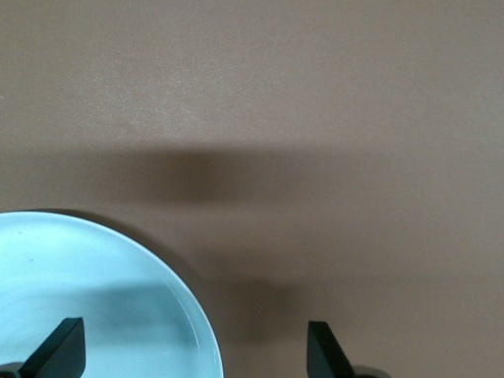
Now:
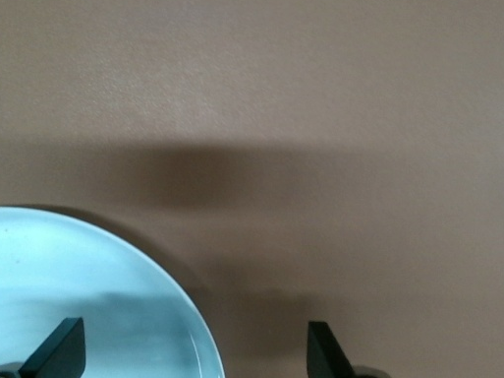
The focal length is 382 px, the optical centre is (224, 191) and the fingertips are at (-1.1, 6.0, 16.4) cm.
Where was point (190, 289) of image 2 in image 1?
[186, 278]
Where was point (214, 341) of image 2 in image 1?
[210, 324]
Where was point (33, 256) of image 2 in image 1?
[45, 254]
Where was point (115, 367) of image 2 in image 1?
[123, 347]
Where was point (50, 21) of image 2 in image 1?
[48, 47]
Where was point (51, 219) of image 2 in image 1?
[59, 220]
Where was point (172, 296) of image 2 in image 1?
[170, 284]
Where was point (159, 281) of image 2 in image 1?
[158, 270]
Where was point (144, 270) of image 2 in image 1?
[144, 261]
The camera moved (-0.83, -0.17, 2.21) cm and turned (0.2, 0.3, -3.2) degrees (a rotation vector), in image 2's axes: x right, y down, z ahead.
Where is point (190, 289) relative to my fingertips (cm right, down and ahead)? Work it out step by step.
Same point in image 1: (186, 278)
Lens distortion: small, but the parallax is too slight for a reliable depth
Estimated depth ≈ 18.0 cm
Right of the camera = (x − centre x) × depth / focal length = (190 − 224) × 18.0 / 382 = -1.6 cm
Down from the camera = (y − centre y) × depth / focal length = (289 − 191) × 18.0 / 382 = 4.6 cm
Offset = (right, down, depth) − fingertips = (-1.6, 4.6, 18.0) − (-1.1, 6.0, 16.4) = (-0.5, -1.4, 1.6) cm
Between the fingers? no
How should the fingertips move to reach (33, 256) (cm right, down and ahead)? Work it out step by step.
Same point in image 1: (45, 254)
Lens distortion: small
Without the rotation = (45, 254) rotated by (-0.2, -0.3, 3.2) degrees = (39, 245)
Parallax in y = 245 − 256 = -11 px
Pixels from centre = 245 − 191 = 54 px
Depth = (focal length × move down − pixels from centre × move ahead) / parallax = (382 × (-0.17) − 54 × 2.21) / (-11) = (-64.94 − 119.34) / (-11) = -184.28 / (-11) = 16.8 cm
Right of the camera = (x − centre x) × depth / focal length = (33 − 224) × 16.8 / 382 = -8.4 cm
Down from the camera = (y − centre y) × depth / focal length = (256 − 191) × 16.8 / 382 = 2.9 cm
Offset = (right, down, depth) − fingertips = (-8.4, 2.9, 16.8) − (-1.1, 6.0, 16.4) = (-7.3, -3.1, 0.4) cm
Between the fingers? no
